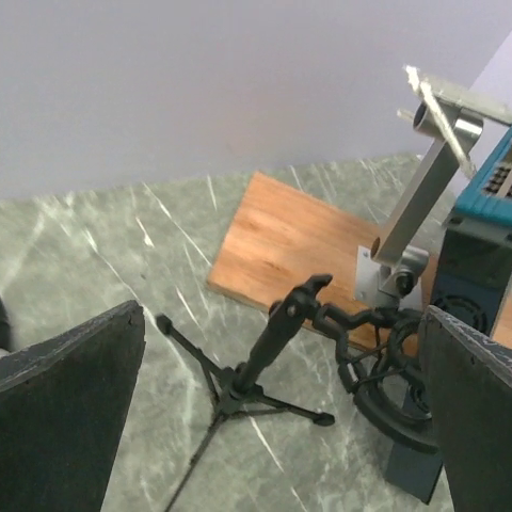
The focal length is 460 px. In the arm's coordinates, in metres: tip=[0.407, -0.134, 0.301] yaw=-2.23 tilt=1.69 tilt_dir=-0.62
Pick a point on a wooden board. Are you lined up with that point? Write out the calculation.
Wooden board: at (293, 239)
Spot straight below the gripper: below the image
Error right in the image ≈ 0.098 m
Error up in the image ≈ 0.352 m
Image right, in the arm's axes = (cos(yaw), sin(yaw)) = (cos(-2.23), sin(-2.23)) = (-0.612, -0.790)
Image up, in the arm's axes = (-sin(yaw), cos(yaw)) = (0.790, -0.612)
Move = error right * image right + error up * image up = 0.098 * (-0.612, -0.790) + 0.352 * (0.790, -0.612) = (0.218, -0.293) m
Goal = tip + move = (0.407, -0.134) + (0.218, -0.293) = (0.625, -0.427) m
Length of the move = sqrt(0.218^2 + (-0.293)^2) = 0.365 m
Lined up (within 0.02 m)? 0.365 >= 0.02, so no
